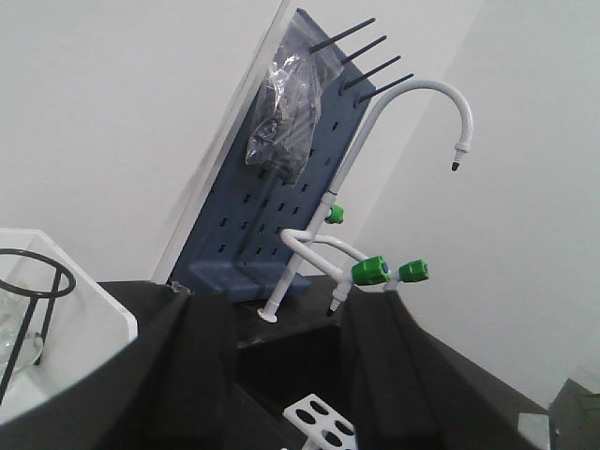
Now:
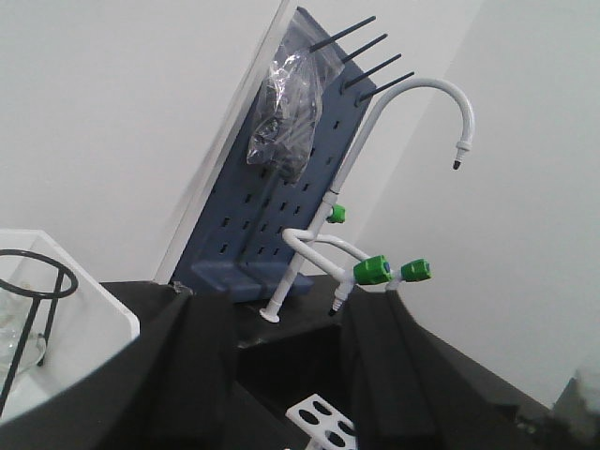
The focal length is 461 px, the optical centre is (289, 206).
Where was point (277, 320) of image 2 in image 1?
[274, 320]
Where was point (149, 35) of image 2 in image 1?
[148, 35]
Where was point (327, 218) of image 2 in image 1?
[326, 219]
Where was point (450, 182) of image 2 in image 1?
[448, 182]
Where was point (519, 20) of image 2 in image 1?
[519, 21]
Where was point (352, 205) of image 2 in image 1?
[351, 206]
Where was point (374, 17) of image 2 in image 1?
[374, 19]
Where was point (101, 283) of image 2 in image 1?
[99, 283]
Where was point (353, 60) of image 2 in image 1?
[353, 61]
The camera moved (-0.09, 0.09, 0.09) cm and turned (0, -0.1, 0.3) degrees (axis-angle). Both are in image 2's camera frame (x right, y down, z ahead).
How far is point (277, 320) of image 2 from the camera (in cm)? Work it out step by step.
In image 1: (274, 320)
Lens distortion: small
Without the rotation = (274, 320) rotated by (0, 0.1, -0.3) degrees = (275, 320)
Shift in x = 275 − 277 = -2 px, too small to triangulate
Depth ≈ 91.8 cm
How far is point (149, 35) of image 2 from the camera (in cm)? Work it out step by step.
In image 1: (148, 35)
Lens distortion: small
Without the rotation = (148, 35) rotated by (0, 0.1, -0.3) degrees = (148, 36)
Shift in x = 148 − 149 = -1 px, too small to triangulate
Depth ≈ 60.4 cm
